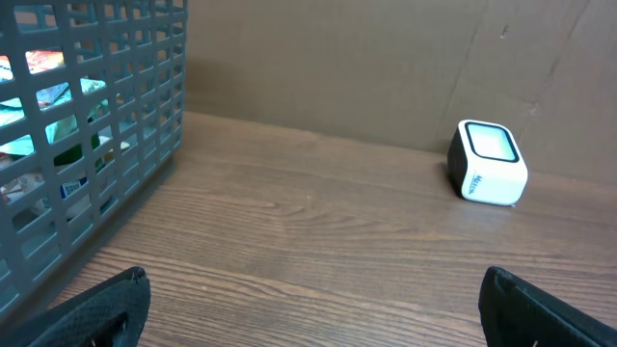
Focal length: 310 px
[INFO] estimated depth of pixel <220, 120>: 61.1 centimetres.
[INFO] pixel <24, 78> depth value: 17.6 centimetres.
[INFO] depth of pixel <260, 130>: 59.8 centimetres.
[INFO] estimated 3D distance, pixel <24, 78> to pixel <260, 130>: 42.8 centimetres.
[INFO] range to pixel <48, 218>: 21.6 centimetres.
